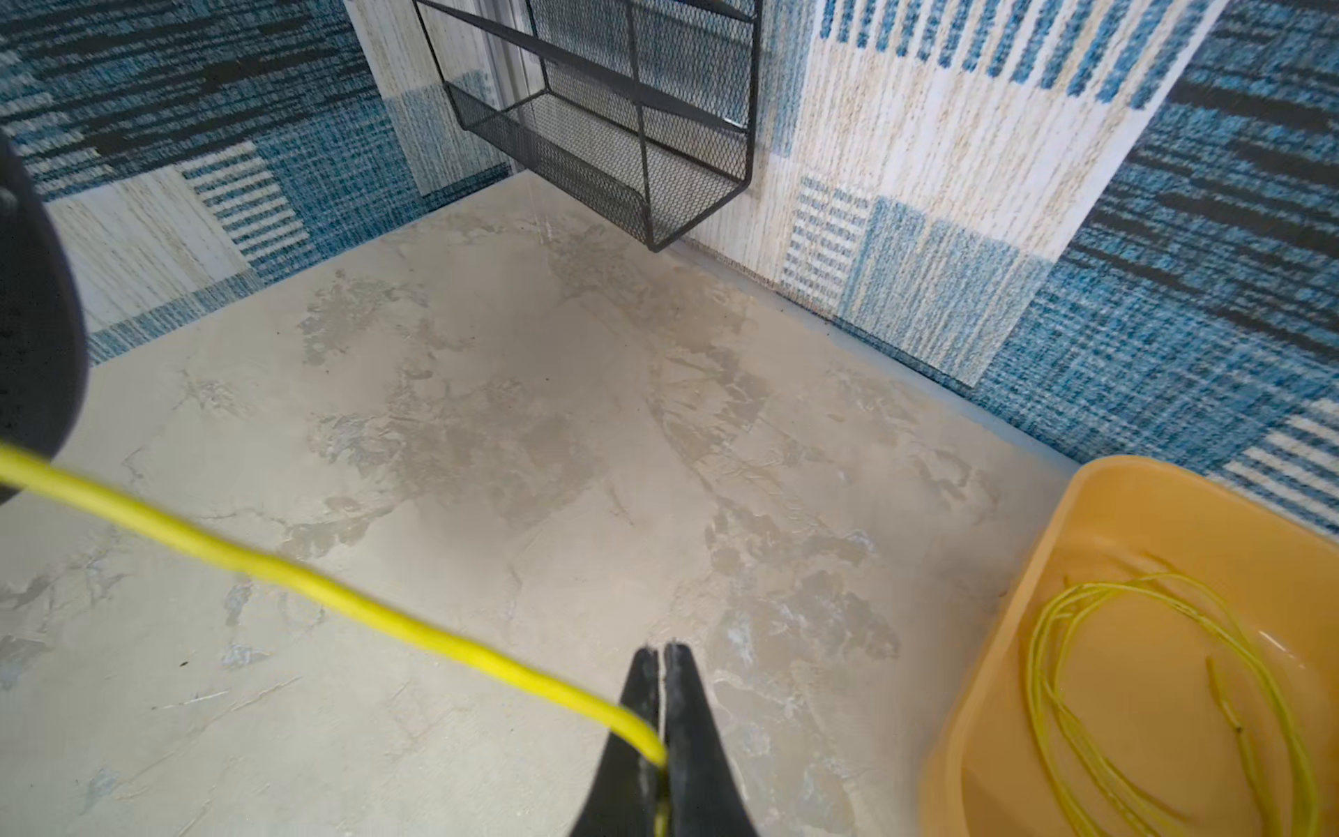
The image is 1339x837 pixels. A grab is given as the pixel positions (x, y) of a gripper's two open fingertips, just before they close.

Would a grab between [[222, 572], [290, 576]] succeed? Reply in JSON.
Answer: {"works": false, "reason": "too_narrow"}

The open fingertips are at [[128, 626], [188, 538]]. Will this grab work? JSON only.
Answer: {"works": false, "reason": "off_balance"}

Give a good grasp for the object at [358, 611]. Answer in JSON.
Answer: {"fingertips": [[252, 630], [302, 538]]}

